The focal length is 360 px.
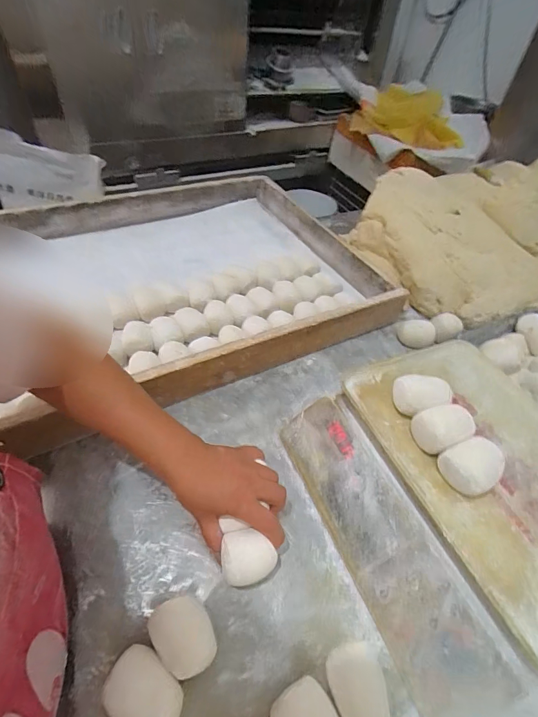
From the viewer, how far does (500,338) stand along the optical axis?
648 millimetres

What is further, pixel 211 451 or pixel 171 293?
pixel 171 293

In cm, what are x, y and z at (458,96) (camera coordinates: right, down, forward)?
(100.1, -138.2, 190.6)

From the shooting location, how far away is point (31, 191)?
1.226 metres

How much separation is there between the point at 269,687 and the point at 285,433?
0.263 metres

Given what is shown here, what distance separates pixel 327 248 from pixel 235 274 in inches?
9.17

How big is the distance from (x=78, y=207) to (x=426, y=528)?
87.3cm

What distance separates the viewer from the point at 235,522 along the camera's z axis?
15.56 inches

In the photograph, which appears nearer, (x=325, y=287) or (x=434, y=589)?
(x=434, y=589)

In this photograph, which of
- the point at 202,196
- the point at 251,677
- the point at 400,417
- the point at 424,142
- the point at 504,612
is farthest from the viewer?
the point at 424,142

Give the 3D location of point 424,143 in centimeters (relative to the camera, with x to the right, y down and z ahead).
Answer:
(67.7, -93.5, 157.2)

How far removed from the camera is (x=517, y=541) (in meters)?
0.357

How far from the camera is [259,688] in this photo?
33.7cm

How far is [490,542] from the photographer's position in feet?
1.164

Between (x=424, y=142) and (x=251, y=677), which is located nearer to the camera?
(x=251, y=677)

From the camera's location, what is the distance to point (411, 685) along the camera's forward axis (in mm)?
342

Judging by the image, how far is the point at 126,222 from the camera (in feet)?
2.781

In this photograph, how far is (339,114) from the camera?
1.668 metres

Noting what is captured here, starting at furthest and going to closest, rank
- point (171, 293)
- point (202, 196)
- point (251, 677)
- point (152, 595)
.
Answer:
point (202, 196) > point (171, 293) > point (152, 595) > point (251, 677)

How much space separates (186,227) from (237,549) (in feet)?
2.463

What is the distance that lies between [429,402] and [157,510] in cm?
34.7

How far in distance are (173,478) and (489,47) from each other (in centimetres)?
244.7

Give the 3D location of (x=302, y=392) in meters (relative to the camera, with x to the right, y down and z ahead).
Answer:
(0.054, 0.054, 0.581)
